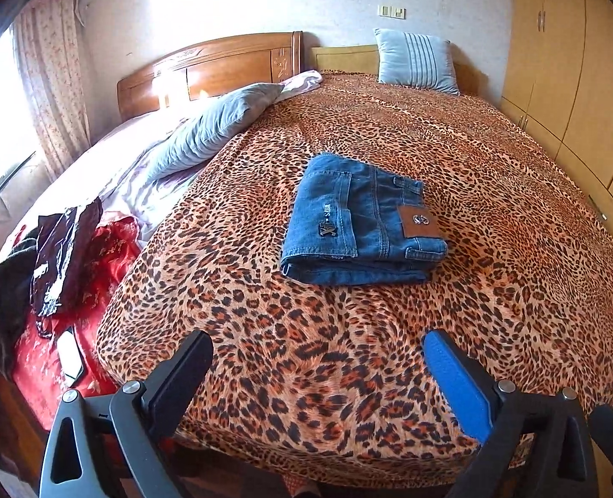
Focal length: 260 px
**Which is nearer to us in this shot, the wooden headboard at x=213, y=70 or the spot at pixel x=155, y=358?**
spot at pixel x=155, y=358

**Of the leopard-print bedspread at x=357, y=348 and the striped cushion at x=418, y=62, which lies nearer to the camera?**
leopard-print bedspread

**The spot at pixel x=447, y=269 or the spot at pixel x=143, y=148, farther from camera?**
spot at pixel x=143, y=148

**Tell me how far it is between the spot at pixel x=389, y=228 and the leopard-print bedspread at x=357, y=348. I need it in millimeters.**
167

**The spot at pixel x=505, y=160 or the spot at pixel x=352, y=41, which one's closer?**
spot at pixel x=505, y=160

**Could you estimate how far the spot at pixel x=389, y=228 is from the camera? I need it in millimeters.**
344

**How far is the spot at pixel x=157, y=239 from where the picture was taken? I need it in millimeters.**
432

